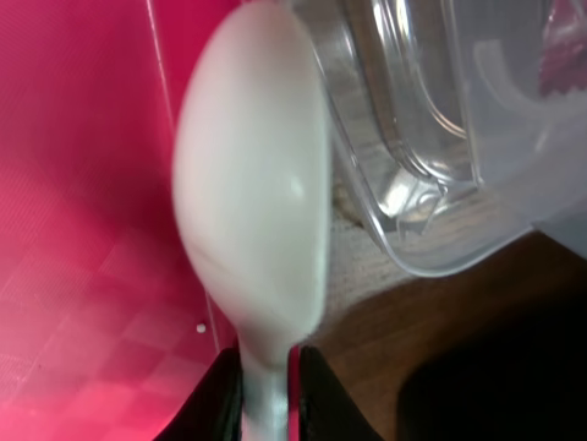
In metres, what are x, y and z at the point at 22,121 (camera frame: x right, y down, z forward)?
(-0.046, -0.017, 0.064)

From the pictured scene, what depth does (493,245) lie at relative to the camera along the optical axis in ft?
0.42

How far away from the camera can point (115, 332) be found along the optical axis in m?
0.09

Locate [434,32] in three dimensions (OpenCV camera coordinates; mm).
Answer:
(31, -41, 89)

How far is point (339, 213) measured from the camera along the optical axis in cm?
9.9

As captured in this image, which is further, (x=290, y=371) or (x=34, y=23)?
(x=290, y=371)

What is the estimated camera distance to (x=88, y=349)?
0.09m

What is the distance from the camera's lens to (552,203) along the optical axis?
136mm

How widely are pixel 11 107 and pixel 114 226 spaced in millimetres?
28

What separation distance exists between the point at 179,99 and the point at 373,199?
0.05m

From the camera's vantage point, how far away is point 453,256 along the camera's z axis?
4.88 inches

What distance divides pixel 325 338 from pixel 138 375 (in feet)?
0.17

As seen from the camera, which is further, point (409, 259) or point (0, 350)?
point (409, 259)

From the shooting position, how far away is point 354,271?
110mm

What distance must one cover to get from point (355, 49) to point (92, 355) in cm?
9.0

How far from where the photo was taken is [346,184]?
9.6 cm

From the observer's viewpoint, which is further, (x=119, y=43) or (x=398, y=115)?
(x=398, y=115)

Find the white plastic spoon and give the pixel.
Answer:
(252,184)
